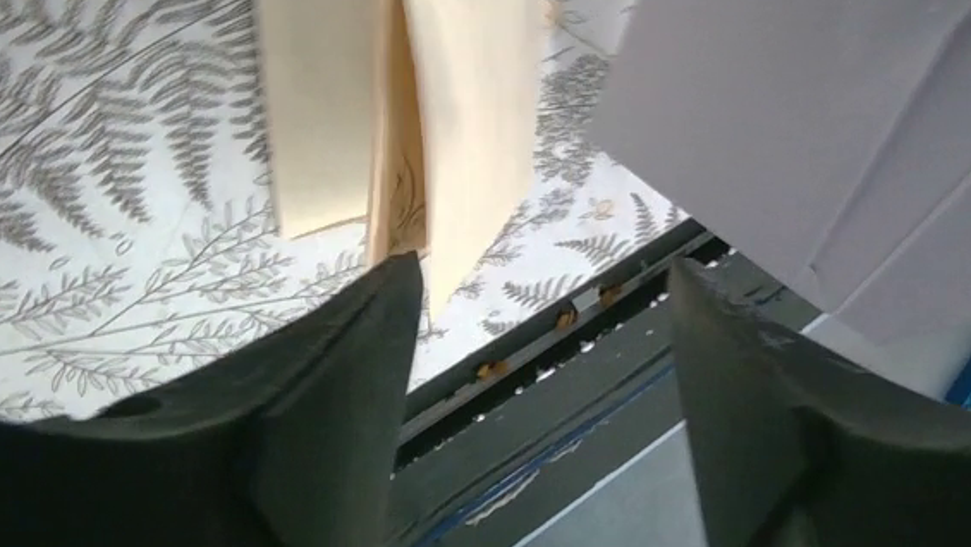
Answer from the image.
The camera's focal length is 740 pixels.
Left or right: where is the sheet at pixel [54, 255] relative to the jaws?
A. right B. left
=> B
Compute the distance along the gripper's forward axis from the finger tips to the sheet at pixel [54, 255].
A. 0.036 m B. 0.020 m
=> A
